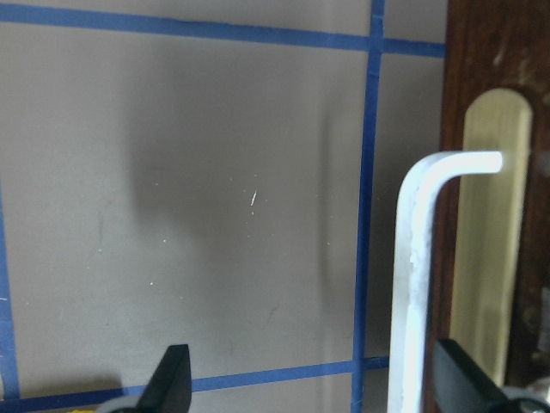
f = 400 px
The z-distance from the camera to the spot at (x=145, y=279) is 0.264 m.
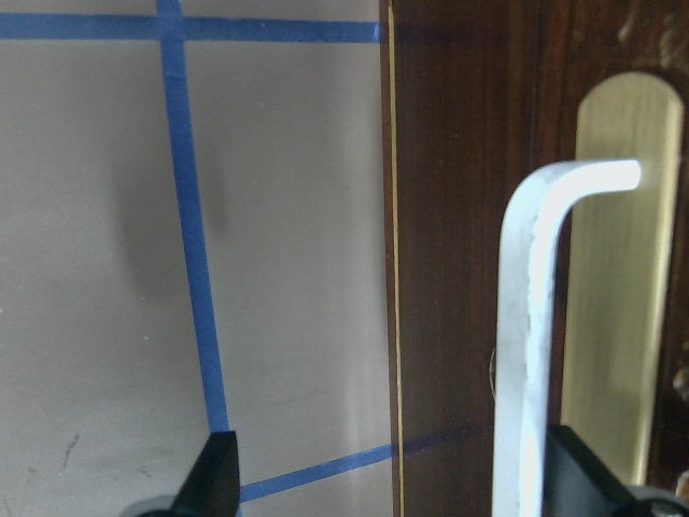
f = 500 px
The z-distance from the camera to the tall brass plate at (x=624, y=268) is 0.129 m.
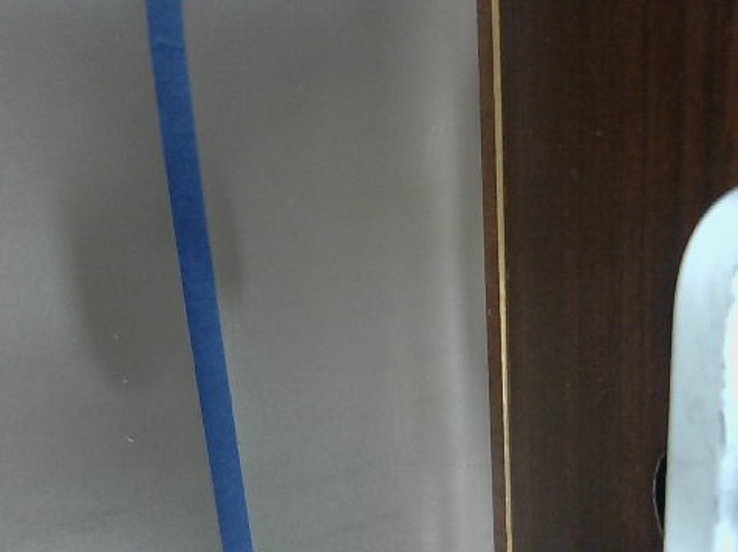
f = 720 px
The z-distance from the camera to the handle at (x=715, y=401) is 0.116 m.
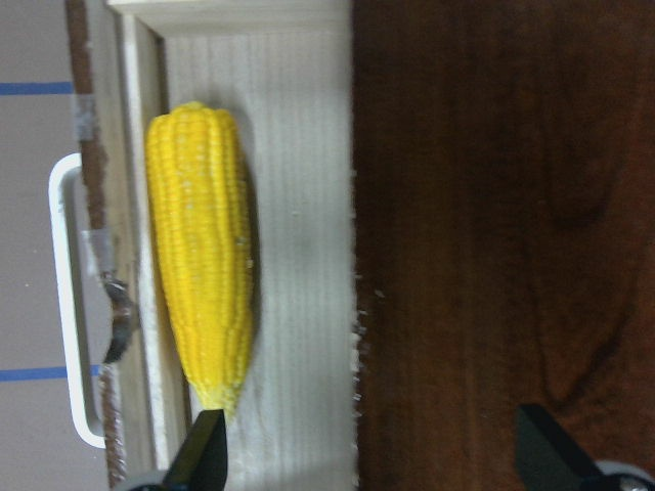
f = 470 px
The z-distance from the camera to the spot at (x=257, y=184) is 0.237 m.
